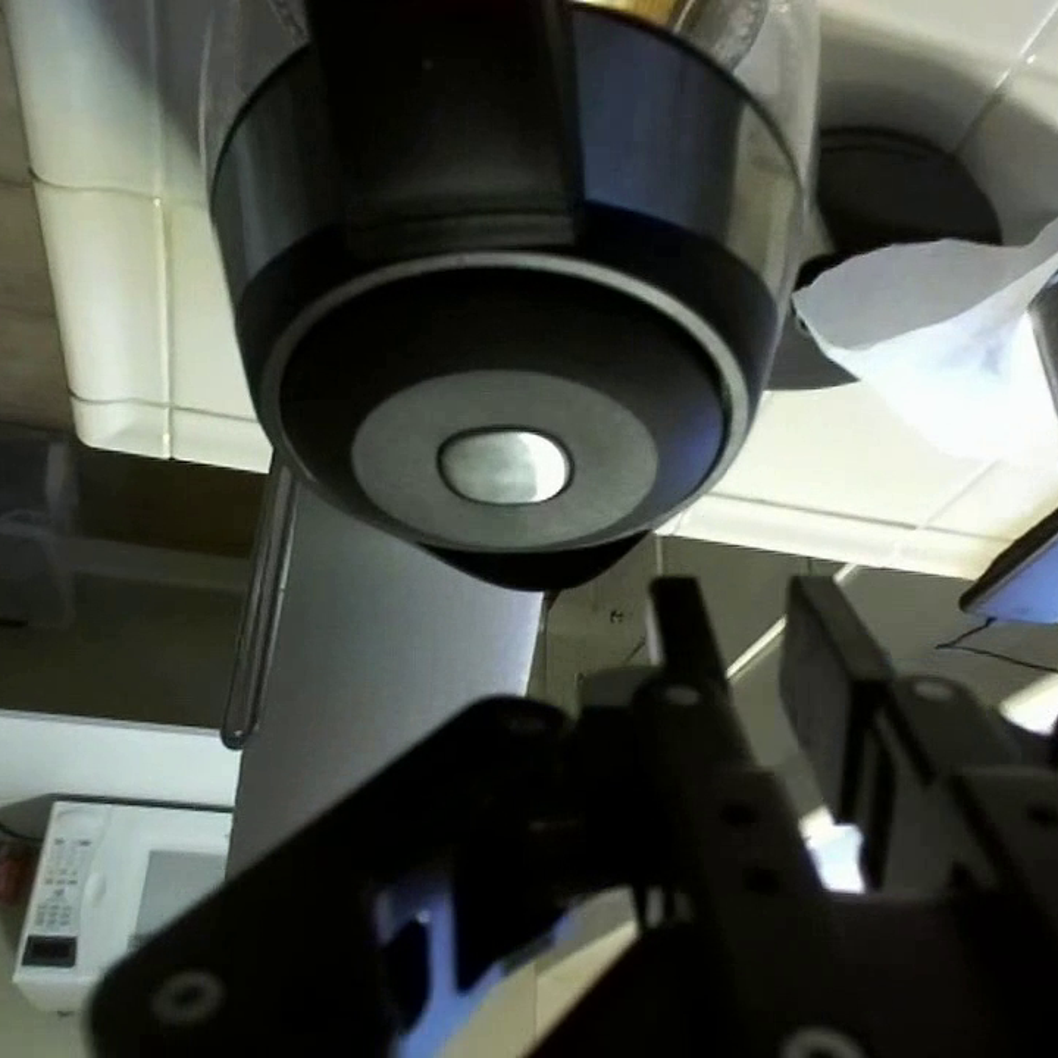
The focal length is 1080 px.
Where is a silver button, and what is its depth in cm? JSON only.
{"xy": [506, 466], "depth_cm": 22.3}
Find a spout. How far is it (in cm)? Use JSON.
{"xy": [540, 569], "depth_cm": 27.2}
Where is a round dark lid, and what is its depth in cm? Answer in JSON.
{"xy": [510, 346], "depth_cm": 19.5}
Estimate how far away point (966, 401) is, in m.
0.53
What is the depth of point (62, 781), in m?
1.85
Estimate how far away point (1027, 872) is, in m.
0.09
